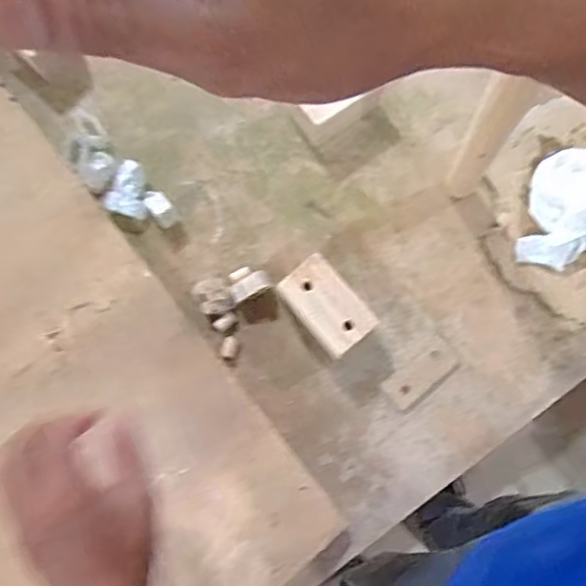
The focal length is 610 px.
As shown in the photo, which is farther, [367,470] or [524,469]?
[524,469]

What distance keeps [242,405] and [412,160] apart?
0.311m

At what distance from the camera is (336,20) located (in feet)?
0.525

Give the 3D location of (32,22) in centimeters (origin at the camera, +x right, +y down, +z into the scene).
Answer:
(-7.3, -7.6, 17.0)

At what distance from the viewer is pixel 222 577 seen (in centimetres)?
54.5

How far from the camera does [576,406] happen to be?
129.1cm

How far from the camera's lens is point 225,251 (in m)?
0.629

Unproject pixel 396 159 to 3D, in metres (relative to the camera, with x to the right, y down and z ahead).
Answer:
(0.110, -0.142, 0.650)

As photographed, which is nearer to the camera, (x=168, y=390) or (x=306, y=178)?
(x=168, y=390)

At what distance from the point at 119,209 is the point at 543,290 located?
0.442m

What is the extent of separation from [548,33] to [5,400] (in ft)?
1.813

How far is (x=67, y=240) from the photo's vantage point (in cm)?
61.8

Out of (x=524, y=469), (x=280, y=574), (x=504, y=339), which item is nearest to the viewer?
(x=280, y=574)

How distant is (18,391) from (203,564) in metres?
0.232

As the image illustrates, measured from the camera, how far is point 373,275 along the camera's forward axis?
63.0 centimetres

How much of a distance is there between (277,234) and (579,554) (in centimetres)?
41.4

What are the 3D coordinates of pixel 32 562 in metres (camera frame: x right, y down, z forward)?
(-0.170, 0.177, 0.399)

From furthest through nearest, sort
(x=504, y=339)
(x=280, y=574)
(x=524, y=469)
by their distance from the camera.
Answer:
1. (x=524, y=469)
2. (x=504, y=339)
3. (x=280, y=574)

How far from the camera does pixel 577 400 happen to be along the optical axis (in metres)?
1.285

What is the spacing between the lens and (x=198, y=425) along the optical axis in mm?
584

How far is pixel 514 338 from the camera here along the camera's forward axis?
614 mm
